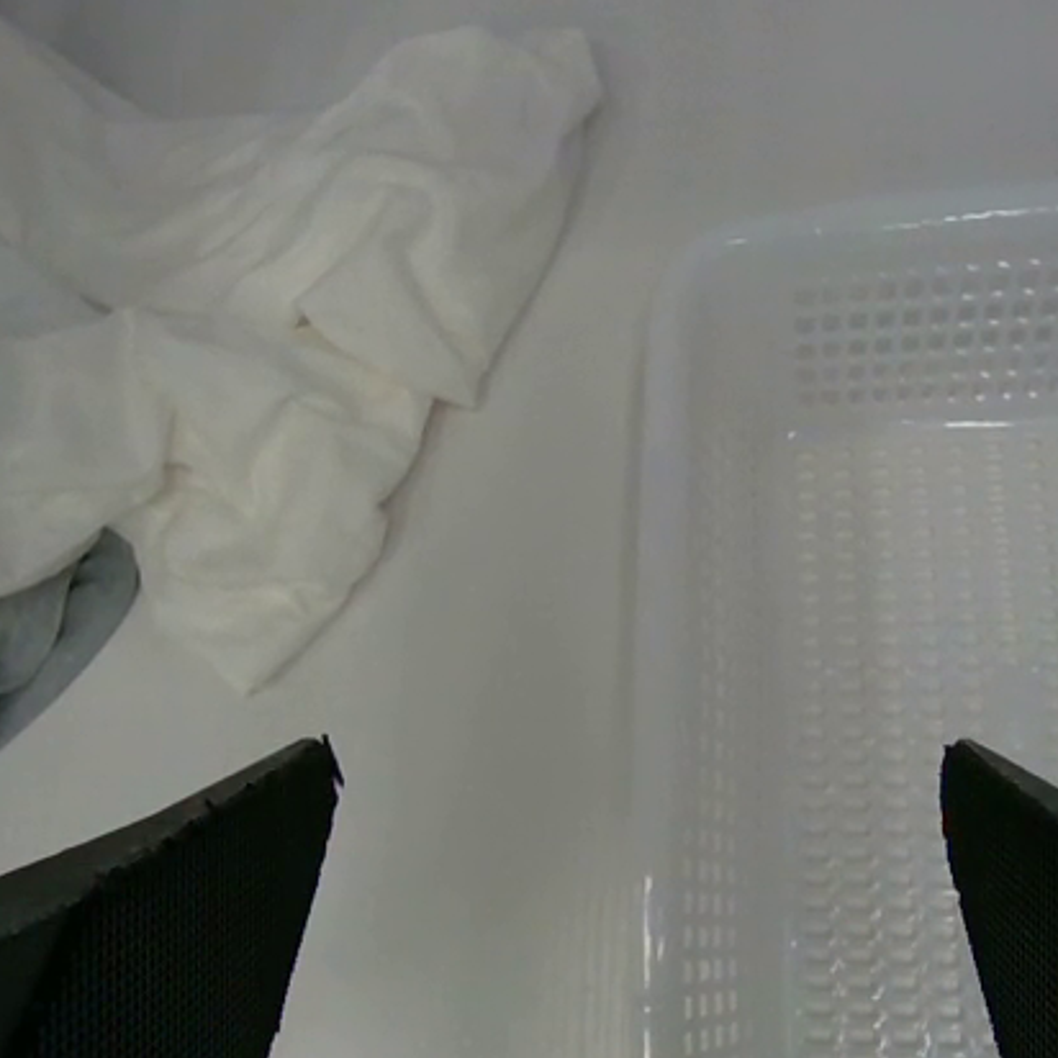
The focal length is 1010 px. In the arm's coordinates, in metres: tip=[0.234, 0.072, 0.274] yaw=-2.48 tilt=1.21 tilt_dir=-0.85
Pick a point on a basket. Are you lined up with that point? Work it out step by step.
Basket: at (681, 638)
Spot straight below the gripper: (738, 883)
Gap right in the picture ≈ -0.013 m
Gap up in the picture ≈ 0.074 m
Picture right, in the arm's axes = (cos(yaw), sin(yaw)) = (cos(-2.48), sin(-2.48)) = (-0.789, -0.614)
Picture up, in the arm's axes = (-sin(yaw), cos(yaw)) = (0.614, -0.789)
Move = gap right × picture right + gap up × picture up = -0.013 × (-0.789, -0.614) + 0.074 × (0.614, -0.789) = (0.056, -0.050) m
Goal = tip + move = (0.234, 0.072) + (0.056, -0.050) = (0.290, 0.022) m
Length of the move = √(0.056² + (-0.050)²) = 0.075 m
Lined up (within 0.02 m)? 0.075 ≥ 0.02, so no
